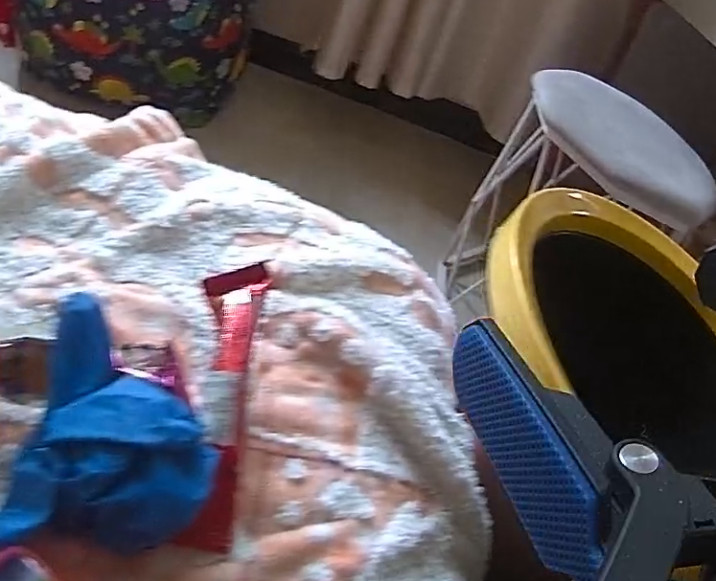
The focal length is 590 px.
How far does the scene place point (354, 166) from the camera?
1.283m

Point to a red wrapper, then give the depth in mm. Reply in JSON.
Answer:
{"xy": [234, 349], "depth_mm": 208}

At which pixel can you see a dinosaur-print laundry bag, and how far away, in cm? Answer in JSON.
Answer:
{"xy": [149, 14], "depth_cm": 92.2}

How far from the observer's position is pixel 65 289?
218 millimetres

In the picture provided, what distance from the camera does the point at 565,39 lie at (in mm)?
1173

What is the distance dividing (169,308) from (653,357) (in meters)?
0.370

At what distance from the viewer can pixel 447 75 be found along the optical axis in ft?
4.332

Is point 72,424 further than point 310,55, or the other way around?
point 310,55

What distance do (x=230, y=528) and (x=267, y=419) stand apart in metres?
0.052

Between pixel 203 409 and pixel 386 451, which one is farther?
pixel 386 451

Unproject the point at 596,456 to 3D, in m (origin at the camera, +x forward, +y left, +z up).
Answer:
(0.084, -0.038, -0.026)

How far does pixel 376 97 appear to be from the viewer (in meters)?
1.434

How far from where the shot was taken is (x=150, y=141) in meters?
0.323

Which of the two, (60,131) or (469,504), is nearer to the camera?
(469,504)

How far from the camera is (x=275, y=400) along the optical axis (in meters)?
0.236

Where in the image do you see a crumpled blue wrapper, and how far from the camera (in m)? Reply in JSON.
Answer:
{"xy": [109, 445], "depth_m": 0.160}

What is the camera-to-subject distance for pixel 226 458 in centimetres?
18.9

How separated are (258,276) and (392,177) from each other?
43.51 inches

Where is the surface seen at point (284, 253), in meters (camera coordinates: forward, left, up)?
(0.293, 0.037, 0.019)

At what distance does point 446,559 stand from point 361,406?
8.0 centimetres
